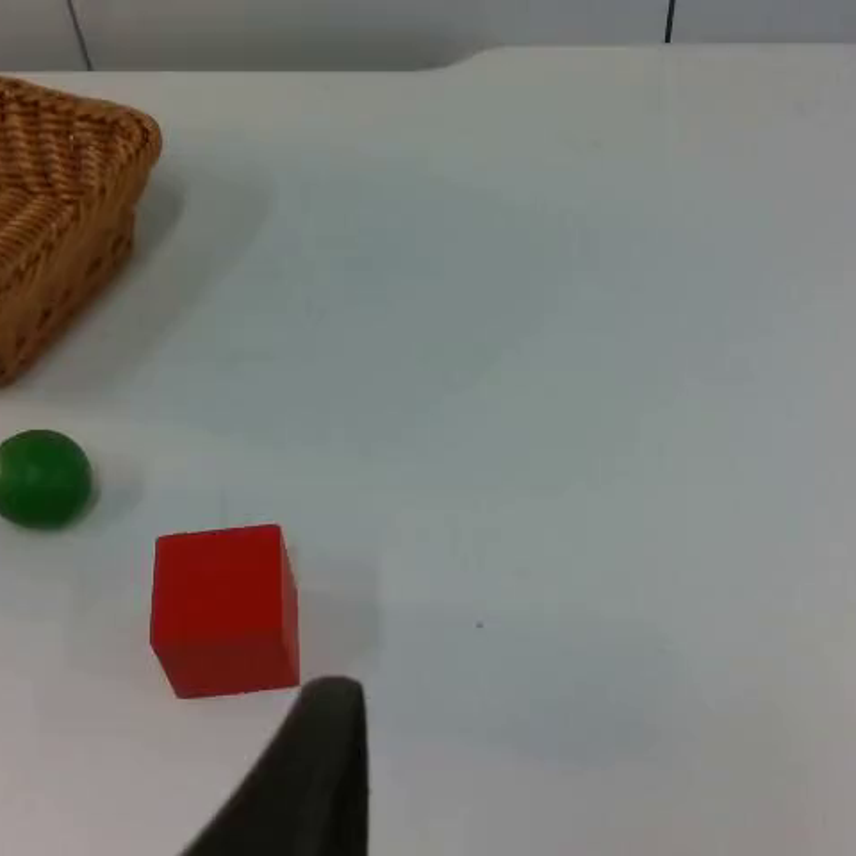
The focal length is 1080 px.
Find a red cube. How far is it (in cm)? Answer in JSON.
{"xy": [223, 610], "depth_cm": 40.5}
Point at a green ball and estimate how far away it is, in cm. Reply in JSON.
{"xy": [38, 477], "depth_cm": 47.0}
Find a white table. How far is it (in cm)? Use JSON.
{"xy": [648, 355], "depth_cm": 54.9}
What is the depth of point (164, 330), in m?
0.58
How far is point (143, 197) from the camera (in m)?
0.65
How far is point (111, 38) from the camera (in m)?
0.76
